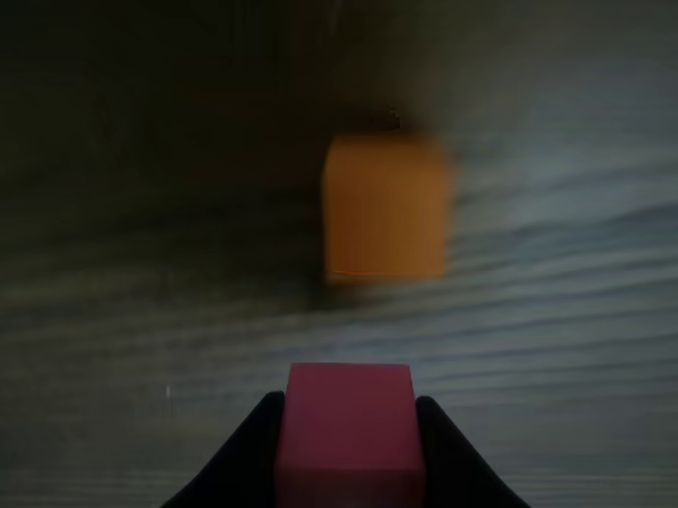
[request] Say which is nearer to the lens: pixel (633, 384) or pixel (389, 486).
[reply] Pixel (389, 486)
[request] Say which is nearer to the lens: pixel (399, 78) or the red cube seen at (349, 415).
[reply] The red cube seen at (349, 415)
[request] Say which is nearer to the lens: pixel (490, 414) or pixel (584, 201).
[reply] Pixel (584, 201)
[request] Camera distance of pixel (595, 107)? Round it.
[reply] 11 cm
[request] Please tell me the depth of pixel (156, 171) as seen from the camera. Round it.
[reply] 12 cm
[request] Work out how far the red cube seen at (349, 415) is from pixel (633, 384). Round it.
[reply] 12 cm
